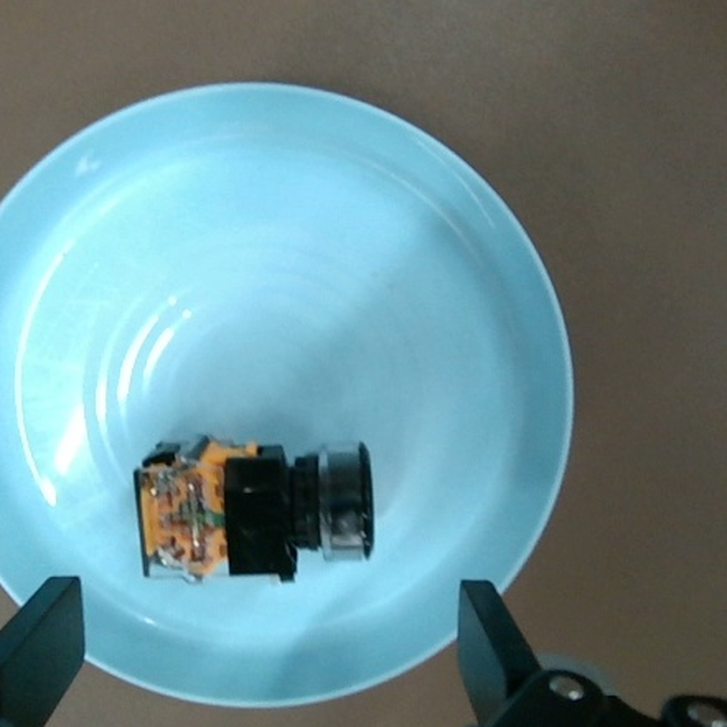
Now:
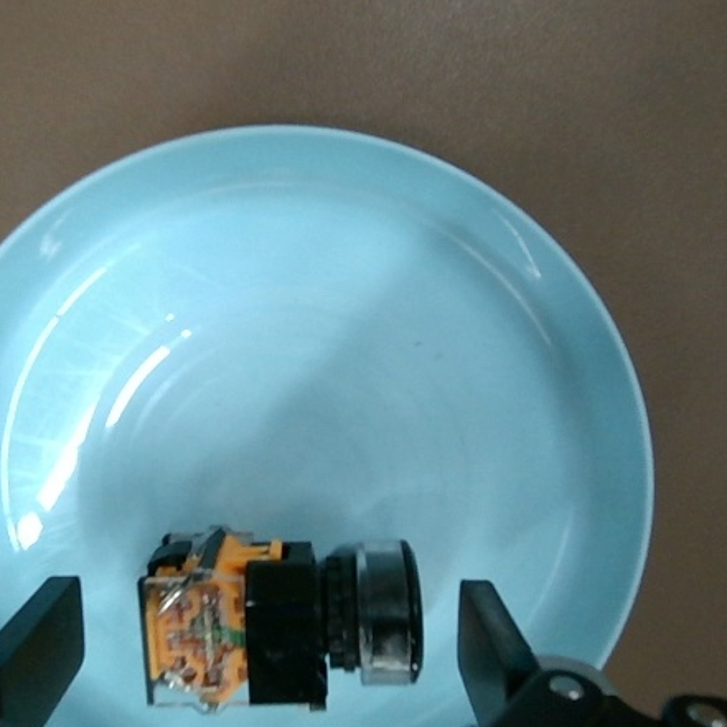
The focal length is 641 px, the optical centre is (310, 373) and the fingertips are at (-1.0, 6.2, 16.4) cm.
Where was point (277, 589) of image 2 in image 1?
[252, 479]
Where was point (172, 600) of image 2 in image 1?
[162, 488]
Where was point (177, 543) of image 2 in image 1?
[167, 446]
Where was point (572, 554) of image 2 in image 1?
[508, 459]
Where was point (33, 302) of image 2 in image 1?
[43, 240]
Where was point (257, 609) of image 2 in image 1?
[235, 496]
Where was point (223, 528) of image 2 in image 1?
[208, 436]
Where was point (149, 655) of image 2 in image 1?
[144, 533]
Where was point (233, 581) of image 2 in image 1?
[213, 470]
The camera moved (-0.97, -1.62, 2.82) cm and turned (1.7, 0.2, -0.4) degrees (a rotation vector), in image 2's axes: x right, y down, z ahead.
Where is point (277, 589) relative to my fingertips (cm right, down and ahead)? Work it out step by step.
Match in image 1: (252, 479)
Lens distortion: small
Corrected for the turn = (252, 479) rotated by (-1.7, -0.2, 0.4) degrees = (249, 498)
Parallax in y = 498 - 589 = -91 px
Pixels from centre = 498 - 373 = 125 px
Depth = (focal length × move down - pixels from centre × move ahead) / parallax = (641 × (-1.62) - 125 × 2.82) / (-91) = (-1038.42 - 352.5) / (-91) = -1390.92 / (-91) = 15.3 cm
Right of the camera = (x - centre x) × depth / focal length = (277 - 310) × 15.3 / 641 = -0.8 cm
Down from the camera = (y - centre y) × depth / focal length = (589 - 373) × 15.3 / 641 = 5.2 cm
From the fingertips = (right, down, depth) - fingertips = (-0.8, 5.2, 15.3) - (-1.0, 6.2, 16.4) = (0.2, -1.0, -1.1) cm
If I closed now, would that point be between the fingertips? maybe
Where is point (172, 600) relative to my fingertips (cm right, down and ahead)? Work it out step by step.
Match in image 1: (162, 488)
Lens distortion: small
Corrected for the turn = (162, 488) rotated by (-1.7, -0.2, 0.4) degrees = (158, 507)
Parallax in y = 507 - 600 = -93 px
Pixels from centre = 507 - 373 = 134 px
Depth = (focal length × move down - pixels from centre × move ahead) / parallax = (641 × (-1.62) - 134 × 2.82) / (-93) = (-1038.42 - 377.88) / (-93) = -1416.3 / (-93) = 15.2 cm
Right of the camera = (x - centre x) × depth / focal length = (172 - 310) × 15.2 / 641 = -3.3 cm
Down from the camera = (y - centre y) × depth / focal length = (600 - 373) × 15.2 / 641 = 5.4 cm
From the fingertips = (right, down, depth) - fingertips = (-3.3, 5.4, 15.2) - (-1.0, 6.2, 16.4) = (-2.3, -0.8, -1.2) cm
If I closed now, would that point be between the fingertips? maybe
